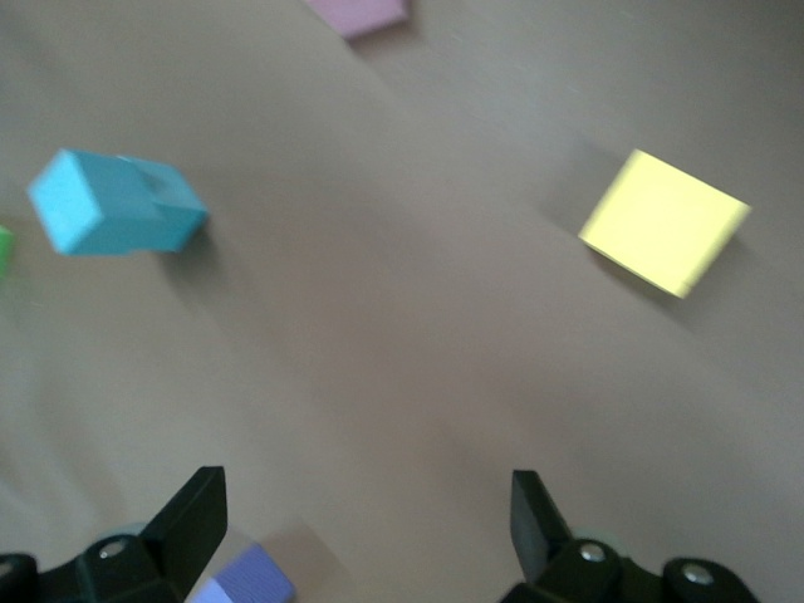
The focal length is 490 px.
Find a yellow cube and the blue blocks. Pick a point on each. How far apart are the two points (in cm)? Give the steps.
Yellow cube: pixel (665, 222), depth: about 27.5 cm
Blue blocks: pixel (112, 204), depth: about 39.6 cm
Difference across the image: about 39.0 cm
Depth difference = 39.6 - 27.5 = 12.1 cm
Total distance = sqrt(difference across the image^2 + depth difference^2) = sqrt(39.0^2 + 12.1^2) = 40.8 cm
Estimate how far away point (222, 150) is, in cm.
46.4
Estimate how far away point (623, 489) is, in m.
0.35
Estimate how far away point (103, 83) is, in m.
0.52
